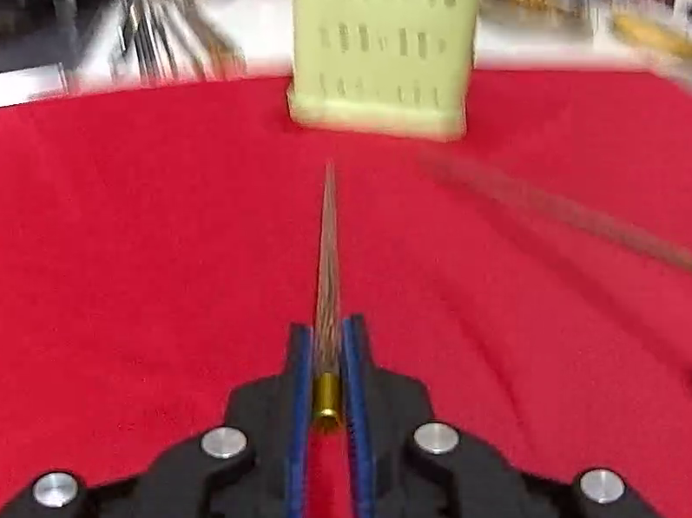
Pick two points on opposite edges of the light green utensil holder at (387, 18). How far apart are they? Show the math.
Physical size ≈ 13.2 cm
Edge pixels: (294, 29), (473, 41)
Apparent size = sqrt((473 - 294)^2 + (41 - 29)^2) = 179 px
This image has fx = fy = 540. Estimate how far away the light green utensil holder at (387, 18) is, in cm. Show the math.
Depth = focal length * physical size / apparent size = 540 * 13.2 / 179 = 39.8 cm
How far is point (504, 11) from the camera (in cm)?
62.7
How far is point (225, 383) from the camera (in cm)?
21.6
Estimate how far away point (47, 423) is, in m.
0.19
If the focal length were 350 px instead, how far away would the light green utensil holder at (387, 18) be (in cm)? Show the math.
Depth = focal length * physical size / apparent size = 350 * 13.2 / 179 = 25.8 cm
